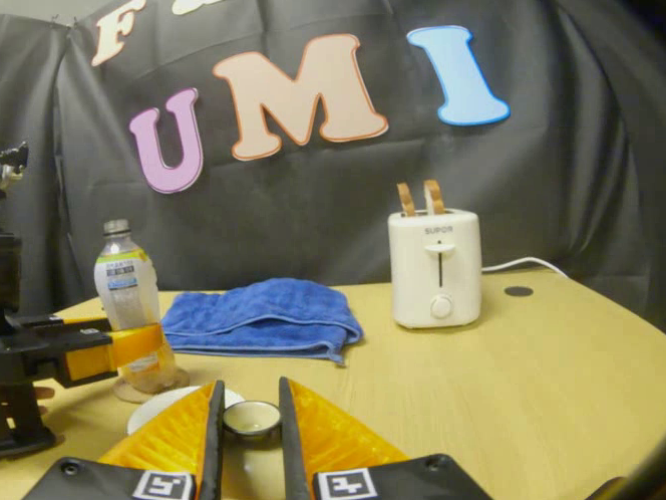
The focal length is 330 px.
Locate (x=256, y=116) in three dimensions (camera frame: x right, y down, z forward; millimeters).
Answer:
(-179, -388, 743)

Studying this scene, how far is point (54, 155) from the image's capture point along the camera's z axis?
0.814m

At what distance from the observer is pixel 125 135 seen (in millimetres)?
837

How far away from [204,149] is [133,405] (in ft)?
2.466

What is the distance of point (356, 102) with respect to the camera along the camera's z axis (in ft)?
2.275

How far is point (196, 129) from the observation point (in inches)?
30.79

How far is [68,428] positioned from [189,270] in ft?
2.331

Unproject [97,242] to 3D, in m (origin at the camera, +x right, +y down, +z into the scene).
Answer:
(-0.779, -0.033, 0.869)

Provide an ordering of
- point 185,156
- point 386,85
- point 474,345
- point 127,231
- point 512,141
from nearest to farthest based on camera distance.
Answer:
point 127,231, point 474,345, point 512,141, point 386,85, point 185,156

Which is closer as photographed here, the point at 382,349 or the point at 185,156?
the point at 382,349

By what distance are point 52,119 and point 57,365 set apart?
125.8 cm

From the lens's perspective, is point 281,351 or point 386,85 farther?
point 386,85

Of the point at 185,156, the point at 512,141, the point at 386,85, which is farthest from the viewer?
the point at 185,156

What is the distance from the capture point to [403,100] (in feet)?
2.189

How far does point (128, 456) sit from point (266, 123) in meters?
0.813

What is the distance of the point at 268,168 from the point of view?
0.770 metres

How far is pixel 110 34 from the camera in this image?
0.783 m

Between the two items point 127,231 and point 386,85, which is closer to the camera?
point 127,231

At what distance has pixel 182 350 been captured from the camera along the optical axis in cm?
40.5

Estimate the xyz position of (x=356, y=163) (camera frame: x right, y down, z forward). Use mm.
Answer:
(62, -227, 727)

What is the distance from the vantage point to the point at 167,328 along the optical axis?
0.440 metres

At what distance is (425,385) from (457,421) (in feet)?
0.235

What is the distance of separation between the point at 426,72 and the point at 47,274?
4.475ft
